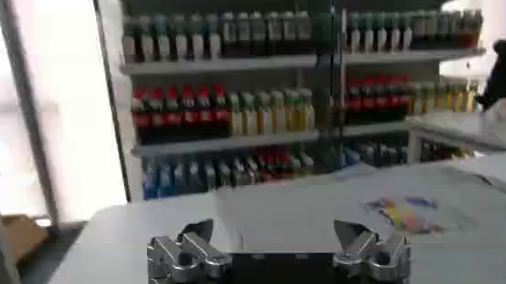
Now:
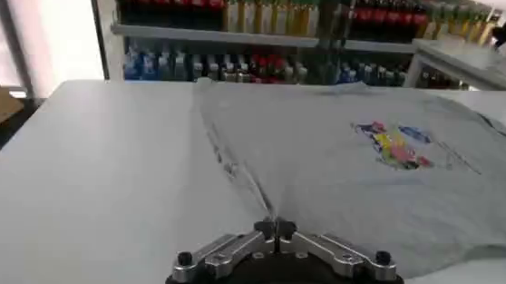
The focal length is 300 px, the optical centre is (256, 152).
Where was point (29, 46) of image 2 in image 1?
[57, 176]
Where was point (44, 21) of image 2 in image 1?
[72, 152]
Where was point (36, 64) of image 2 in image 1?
[62, 192]
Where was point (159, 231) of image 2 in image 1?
out of view
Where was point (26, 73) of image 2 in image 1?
[53, 201]
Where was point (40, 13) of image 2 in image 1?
[68, 146]
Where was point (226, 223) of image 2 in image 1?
out of view
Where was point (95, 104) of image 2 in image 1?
[126, 226]
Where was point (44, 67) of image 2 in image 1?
[69, 193]
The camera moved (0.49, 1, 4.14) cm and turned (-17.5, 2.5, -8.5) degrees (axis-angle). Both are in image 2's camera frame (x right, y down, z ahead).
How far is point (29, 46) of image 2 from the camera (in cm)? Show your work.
Same point in image 1: (57, 176)
Lens distortion: small
Without the rotation = (57, 176) rotated by (17.5, -2.5, 8.5) degrees = (35, 49)
Parallax in x = 35 - 29 = 6 px, too small to triangulate
Estimated depth ~ 170.2 cm
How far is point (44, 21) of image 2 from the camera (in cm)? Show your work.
Same point in image 1: (72, 152)
Lens distortion: small
Without the rotation = (72, 152) rotated by (17.5, -2.5, 8.5) degrees = (50, 25)
Parallax in x = 50 - 44 = 6 px, too small to triangulate
Estimated depth ~ 165.2 cm
